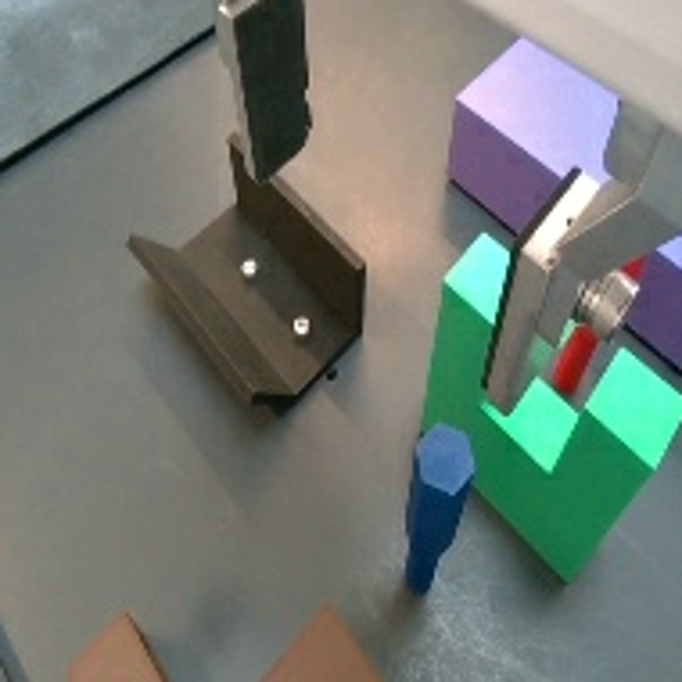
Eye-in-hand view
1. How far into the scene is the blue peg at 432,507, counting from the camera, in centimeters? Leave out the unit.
21.1
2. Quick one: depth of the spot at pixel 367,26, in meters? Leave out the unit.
0.504
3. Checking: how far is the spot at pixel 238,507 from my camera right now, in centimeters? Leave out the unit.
30.4
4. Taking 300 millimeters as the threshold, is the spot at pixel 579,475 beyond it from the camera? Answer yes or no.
No
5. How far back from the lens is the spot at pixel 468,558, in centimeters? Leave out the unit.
28.9
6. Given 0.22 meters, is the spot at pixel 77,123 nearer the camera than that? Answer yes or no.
No
